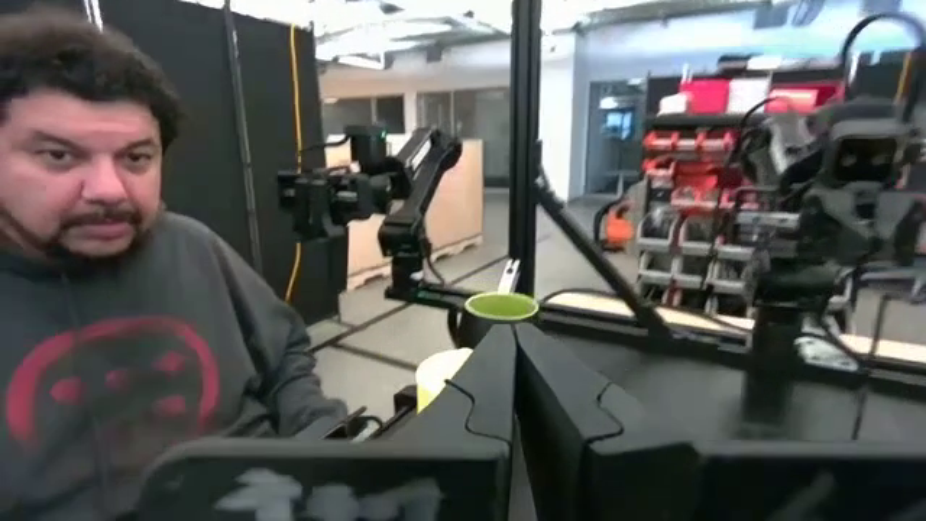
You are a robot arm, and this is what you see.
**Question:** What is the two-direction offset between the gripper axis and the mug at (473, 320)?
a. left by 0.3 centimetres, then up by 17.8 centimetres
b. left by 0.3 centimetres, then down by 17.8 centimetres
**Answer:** b.

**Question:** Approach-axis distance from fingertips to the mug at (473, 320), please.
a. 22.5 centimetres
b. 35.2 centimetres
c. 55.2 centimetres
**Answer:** b.

